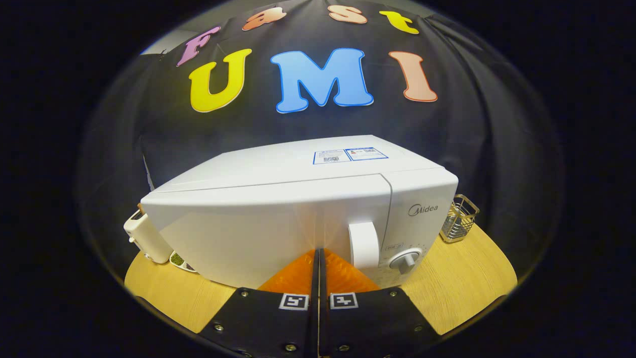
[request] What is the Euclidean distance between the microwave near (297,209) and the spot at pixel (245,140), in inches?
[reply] The distance of the microwave near (297,209) from the spot at pixel (245,140) is about 21.1 inches.
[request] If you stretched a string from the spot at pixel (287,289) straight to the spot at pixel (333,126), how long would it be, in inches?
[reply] The spot at pixel (333,126) lies at a distance from the spot at pixel (287,289) of about 21.2 inches.
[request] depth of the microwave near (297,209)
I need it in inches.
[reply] From where the picture was taken, the microwave near (297,209) is about 4.6 inches away.
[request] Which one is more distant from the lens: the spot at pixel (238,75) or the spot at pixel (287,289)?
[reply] Of the spot at pixel (238,75) and the spot at pixel (287,289), the one sitting further away is the spot at pixel (238,75).
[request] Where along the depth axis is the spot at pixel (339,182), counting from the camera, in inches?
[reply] As far as I can tell, the spot at pixel (339,182) is 4.9 inches from the camera.
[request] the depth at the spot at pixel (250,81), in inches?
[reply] From the viewpoint of this photo, the spot at pixel (250,81) is 18.4 inches away.
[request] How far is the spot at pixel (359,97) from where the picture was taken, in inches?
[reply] Relative to the camera, the spot at pixel (359,97) sits at a depth of 19.2 inches.
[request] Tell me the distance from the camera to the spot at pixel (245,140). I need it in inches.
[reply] From the viewpoint of this photo, the spot at pixel (245,140) is 21.7 inches away.
